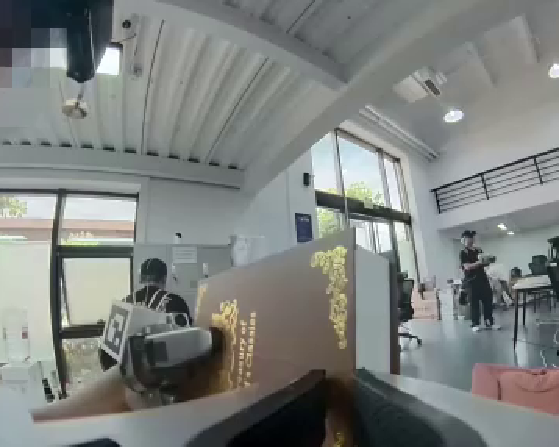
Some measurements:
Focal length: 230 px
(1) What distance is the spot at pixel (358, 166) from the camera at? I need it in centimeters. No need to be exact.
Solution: About 537 centimeters
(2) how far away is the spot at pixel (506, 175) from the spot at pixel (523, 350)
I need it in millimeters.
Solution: About 5370 millimeters
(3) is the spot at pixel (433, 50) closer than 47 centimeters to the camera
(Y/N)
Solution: N
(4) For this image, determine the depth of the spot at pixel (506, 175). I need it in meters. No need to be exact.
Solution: About 4.58 meters
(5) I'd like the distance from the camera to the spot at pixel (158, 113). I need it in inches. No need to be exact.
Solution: About 84 inches
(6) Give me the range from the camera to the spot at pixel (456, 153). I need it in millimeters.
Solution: About 5894 millimeters
